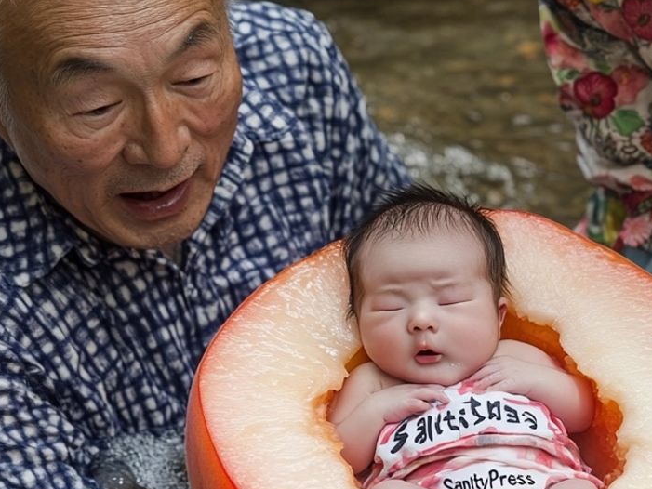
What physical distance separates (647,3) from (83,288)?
3.43ft

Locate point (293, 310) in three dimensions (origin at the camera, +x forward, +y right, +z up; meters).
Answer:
(2.28, -0.05, -0.10)

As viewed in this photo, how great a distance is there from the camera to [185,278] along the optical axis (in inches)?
101

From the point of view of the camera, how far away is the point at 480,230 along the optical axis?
2284 millimetres

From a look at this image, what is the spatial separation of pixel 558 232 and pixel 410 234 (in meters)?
0.28

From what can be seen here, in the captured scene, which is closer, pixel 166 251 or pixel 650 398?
pixel 650 398

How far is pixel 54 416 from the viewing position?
2361 mm

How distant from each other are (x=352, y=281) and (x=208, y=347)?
0.24m

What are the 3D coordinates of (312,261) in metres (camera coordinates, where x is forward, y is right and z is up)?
(2.34, -0.02, -0.03)

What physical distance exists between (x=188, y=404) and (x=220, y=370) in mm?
129

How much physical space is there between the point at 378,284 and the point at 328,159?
23.5 inches

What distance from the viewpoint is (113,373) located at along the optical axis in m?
2.51

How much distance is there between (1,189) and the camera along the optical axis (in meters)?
2.40

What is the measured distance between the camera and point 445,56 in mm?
4658

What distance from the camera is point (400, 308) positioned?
87.6 inches

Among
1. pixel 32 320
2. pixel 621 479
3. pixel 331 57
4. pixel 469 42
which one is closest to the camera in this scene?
pixel 621 479

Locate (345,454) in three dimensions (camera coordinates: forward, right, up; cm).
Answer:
(219, 3, -31)

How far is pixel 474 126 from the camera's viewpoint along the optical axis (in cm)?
413

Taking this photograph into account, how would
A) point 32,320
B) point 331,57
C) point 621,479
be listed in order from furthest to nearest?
point 331,57, point 32,320, point 621,479

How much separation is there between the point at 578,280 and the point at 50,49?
0.86m

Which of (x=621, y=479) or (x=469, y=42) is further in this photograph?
(x=469, y=42)

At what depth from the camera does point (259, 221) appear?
266 centimetres

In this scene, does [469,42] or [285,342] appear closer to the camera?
[285,342]
